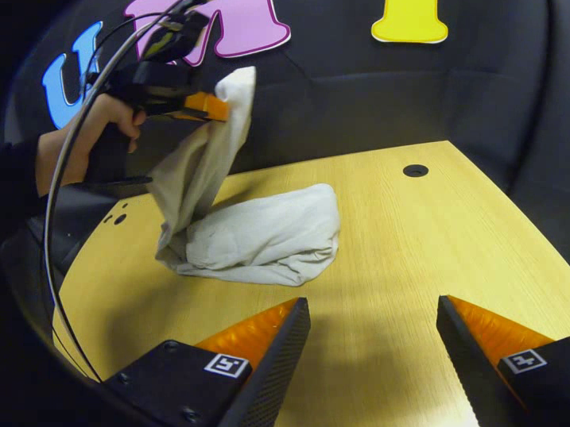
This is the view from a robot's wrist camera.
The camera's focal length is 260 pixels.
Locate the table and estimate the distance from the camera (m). 416,243, 0.327 m
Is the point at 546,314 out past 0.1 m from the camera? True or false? True.
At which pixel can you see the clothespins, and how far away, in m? Not in frame.
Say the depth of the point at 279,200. 0.472 m.
